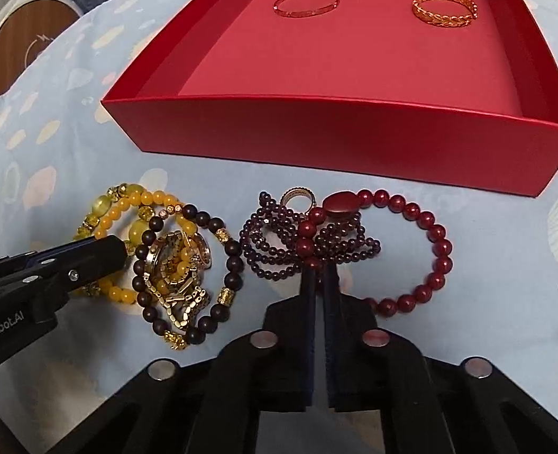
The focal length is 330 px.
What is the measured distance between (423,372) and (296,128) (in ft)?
0.36

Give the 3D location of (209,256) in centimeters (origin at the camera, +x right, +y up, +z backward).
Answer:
(-3.4, -1.5, -15.5)

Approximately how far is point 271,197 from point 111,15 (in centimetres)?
49.9

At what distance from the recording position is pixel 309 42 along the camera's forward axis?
21.8cm

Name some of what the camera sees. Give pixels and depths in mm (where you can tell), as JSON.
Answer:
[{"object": "red box", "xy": [350, 135], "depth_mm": 131}, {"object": "sheet", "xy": [557, 315], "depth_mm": 99}, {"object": "red bead bracelet", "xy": [417, 251]}]

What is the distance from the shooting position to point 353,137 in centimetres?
13.2

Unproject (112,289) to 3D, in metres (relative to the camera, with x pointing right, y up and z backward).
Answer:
(-0.089, -0.035, -0.158)

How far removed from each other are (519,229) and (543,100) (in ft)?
0.22

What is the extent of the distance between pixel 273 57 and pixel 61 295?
0.20 m

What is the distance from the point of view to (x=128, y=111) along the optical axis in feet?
0.54

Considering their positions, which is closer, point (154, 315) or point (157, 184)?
point (154, 315)

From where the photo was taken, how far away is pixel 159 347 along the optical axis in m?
0.14

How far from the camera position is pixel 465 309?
0.12m

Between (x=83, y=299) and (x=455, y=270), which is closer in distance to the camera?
(x=455, y=270)

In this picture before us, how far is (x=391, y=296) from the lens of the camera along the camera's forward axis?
127 millimetres

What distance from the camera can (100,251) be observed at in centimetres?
14.1

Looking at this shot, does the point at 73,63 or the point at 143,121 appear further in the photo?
the point at 73,63

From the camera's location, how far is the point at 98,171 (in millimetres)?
212
